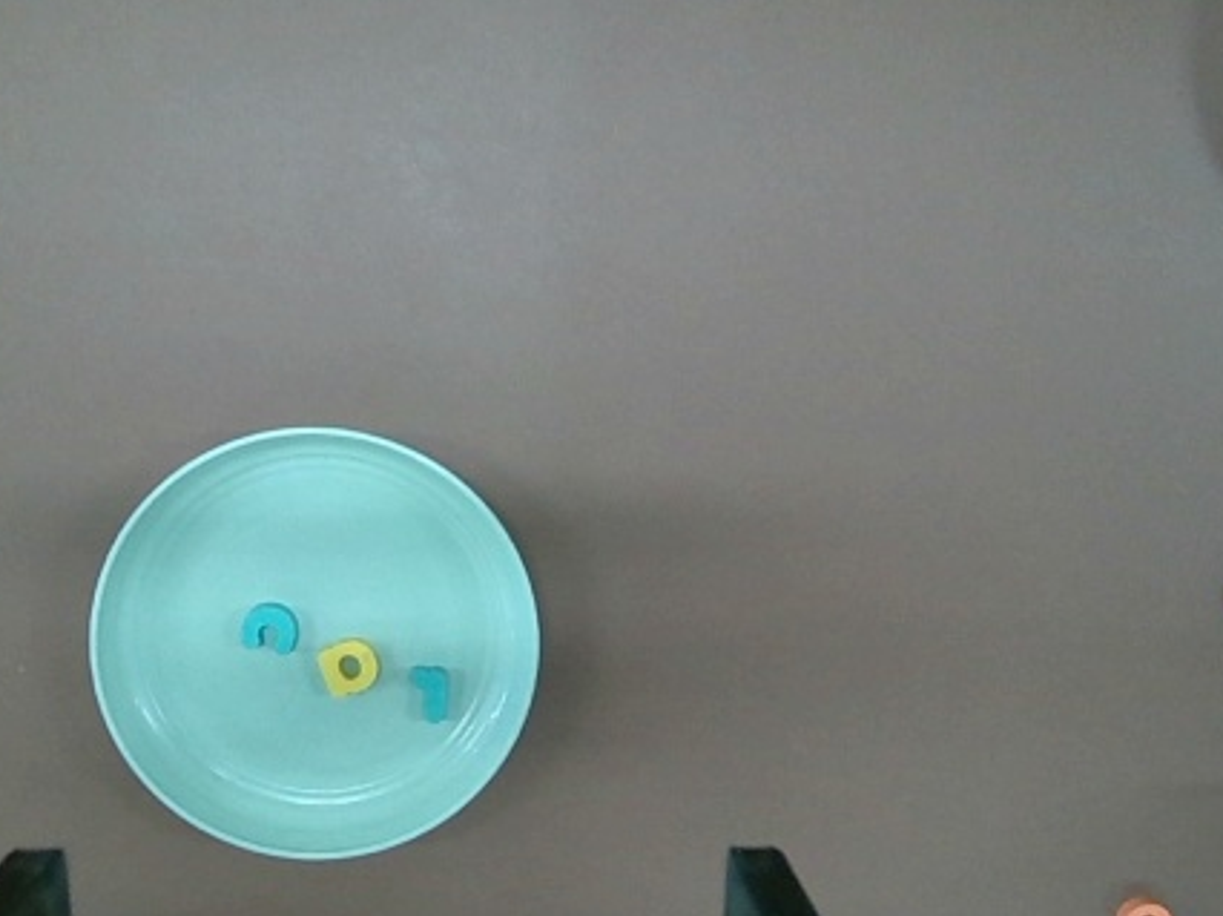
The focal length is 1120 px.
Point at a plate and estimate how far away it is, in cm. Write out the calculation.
Location: (337, 526)
Endpoints: (93, 643), (538, 643)
Apparent size = 538 - 93 = 445 px
True size ≈ 19.7 cm
Depth = focal length * true size / apparent size = 1120 * 19.7 / 445 = 49.6 cm
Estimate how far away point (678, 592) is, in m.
0.52
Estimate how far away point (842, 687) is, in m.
0.53
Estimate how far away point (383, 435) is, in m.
0.51
